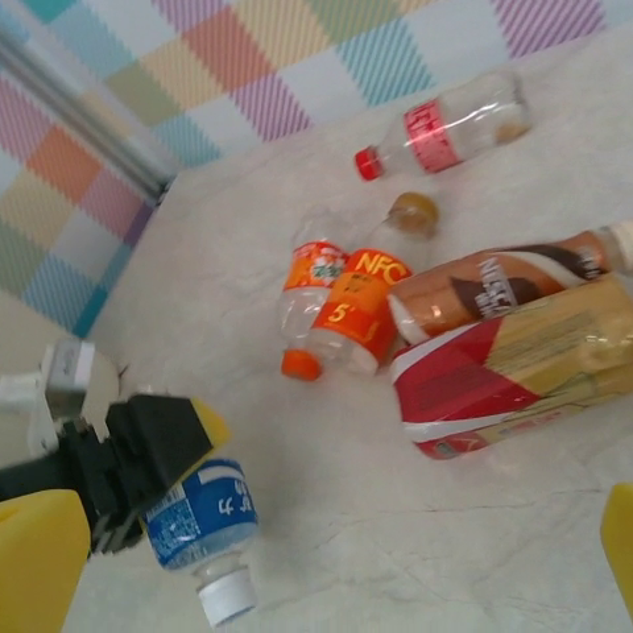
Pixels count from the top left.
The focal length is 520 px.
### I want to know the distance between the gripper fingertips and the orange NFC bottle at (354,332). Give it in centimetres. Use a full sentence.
The orange NFC bottle lies roughly 27.3 centimetres from the fingertips.

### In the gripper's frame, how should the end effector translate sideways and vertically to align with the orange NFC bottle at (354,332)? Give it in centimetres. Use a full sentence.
Aligning the claw with the orange NFC bottle at (354,332) in gripper coordinates takes 1.1 centimetres right and 9.7 centimetres down.

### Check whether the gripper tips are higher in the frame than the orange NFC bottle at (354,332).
No.

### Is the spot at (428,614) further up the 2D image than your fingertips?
No.

